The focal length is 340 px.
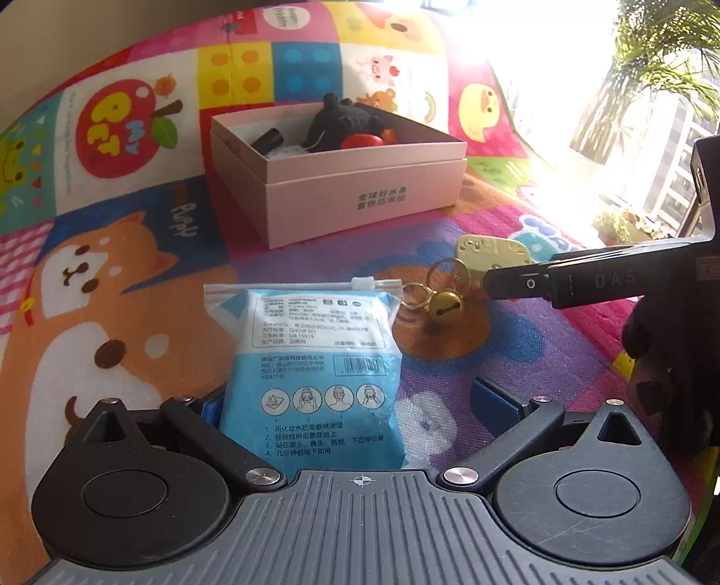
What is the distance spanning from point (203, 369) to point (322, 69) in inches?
16.55

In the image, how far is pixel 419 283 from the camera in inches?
9.01

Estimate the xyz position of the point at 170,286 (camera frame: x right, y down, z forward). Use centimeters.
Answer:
(-12.8, -0.8, 20.3)

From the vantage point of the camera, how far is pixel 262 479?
0.060 meters

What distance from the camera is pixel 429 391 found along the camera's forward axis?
165 millimetres

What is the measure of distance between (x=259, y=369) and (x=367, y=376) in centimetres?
3.8

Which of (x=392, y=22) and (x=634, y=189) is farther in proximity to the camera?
(x=634, y=189)

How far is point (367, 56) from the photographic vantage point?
40.7cm

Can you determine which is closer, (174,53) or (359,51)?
(174,53)

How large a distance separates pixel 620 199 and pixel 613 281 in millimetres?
1929

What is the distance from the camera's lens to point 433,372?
0.570 ft

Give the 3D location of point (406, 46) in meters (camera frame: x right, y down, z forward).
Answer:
(0.074, -0.405, 0.427)

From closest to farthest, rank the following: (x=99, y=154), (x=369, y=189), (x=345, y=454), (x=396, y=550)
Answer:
(x=396, y=550) < (x=345, y=454) < (x=369, y=189) < (x=99, y=154)

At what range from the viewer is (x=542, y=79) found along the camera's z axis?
4.478 feet

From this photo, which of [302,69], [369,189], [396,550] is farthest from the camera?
[302,69]

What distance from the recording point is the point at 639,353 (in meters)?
0.148

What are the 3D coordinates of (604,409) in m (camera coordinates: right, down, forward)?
(0.072, 0.033, 0.076)

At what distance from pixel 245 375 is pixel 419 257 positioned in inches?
6.89

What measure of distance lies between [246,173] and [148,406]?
176 mm

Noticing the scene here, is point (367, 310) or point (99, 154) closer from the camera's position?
point (367, 310)

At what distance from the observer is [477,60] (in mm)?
492

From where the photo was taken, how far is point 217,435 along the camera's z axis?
0.074 meters

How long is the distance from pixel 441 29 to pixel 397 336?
58.7cm
